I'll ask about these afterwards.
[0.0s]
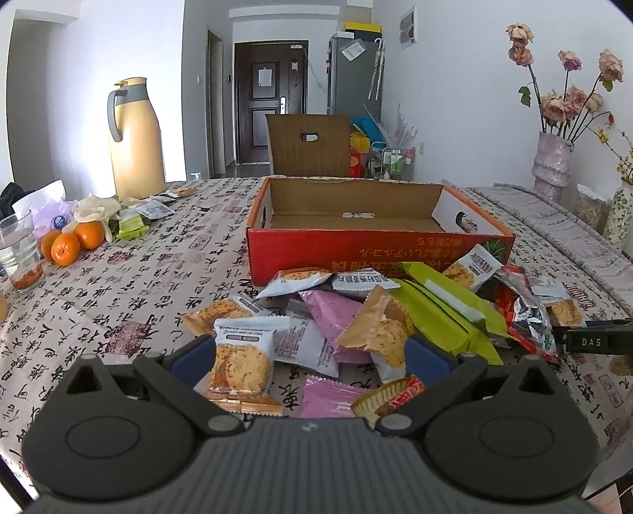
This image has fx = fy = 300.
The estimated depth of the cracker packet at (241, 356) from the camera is 7.7 inches.
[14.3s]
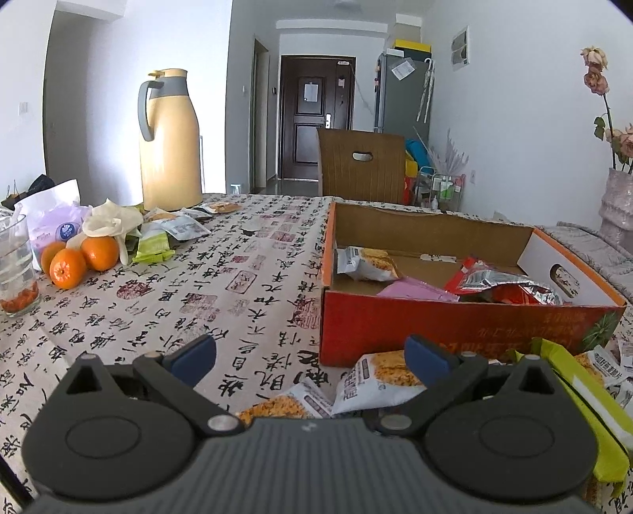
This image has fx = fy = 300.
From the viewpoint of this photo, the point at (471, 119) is 66.7 inches away.
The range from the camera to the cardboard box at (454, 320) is 7.3 inches.
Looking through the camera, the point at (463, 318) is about 7.2 inches away.
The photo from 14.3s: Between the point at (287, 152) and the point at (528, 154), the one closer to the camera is the point at (528, 154).
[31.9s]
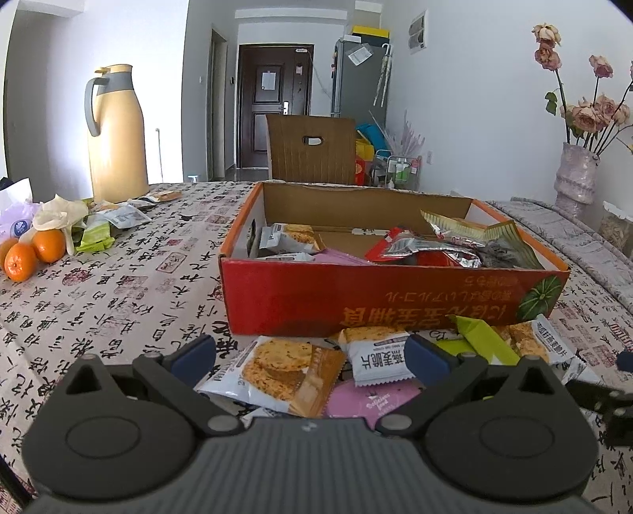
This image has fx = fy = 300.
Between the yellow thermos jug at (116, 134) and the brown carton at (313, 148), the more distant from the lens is the brown carton.
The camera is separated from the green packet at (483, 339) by 7.3 inches.
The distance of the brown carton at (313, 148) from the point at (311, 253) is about 37.4 inches.
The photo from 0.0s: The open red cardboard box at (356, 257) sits 12.2 inches from the camera.
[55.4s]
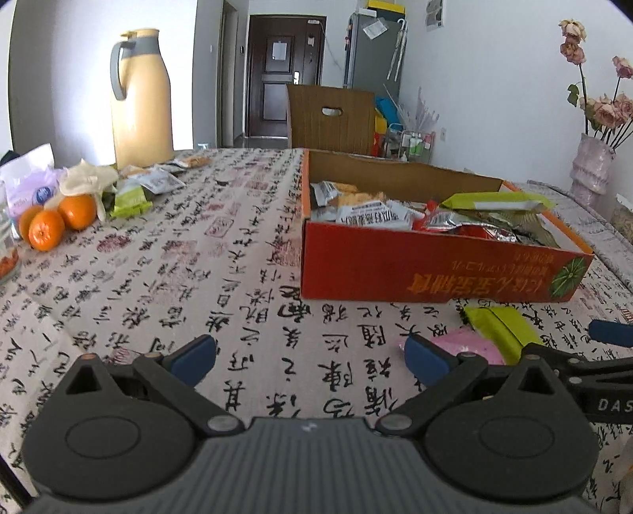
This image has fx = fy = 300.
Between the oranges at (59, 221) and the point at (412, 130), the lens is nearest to the oranges at (59, 221).
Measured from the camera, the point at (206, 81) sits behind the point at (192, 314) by 88.8 inches.
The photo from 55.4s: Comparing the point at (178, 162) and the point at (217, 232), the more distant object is the point at (178, 162).
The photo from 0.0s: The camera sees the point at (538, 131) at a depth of 30.6 inches.
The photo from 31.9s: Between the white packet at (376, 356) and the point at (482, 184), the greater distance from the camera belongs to the point at (482, 184).
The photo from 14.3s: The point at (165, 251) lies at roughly 13.9 inches from the camera.
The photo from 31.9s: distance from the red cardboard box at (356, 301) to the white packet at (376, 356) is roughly 2.0 inches
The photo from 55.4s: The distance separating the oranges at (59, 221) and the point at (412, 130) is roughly 102.2 inches.
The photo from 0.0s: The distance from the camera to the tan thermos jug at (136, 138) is 22.0 inches.
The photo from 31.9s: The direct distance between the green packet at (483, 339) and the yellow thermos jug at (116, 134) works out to 26.5 inches.
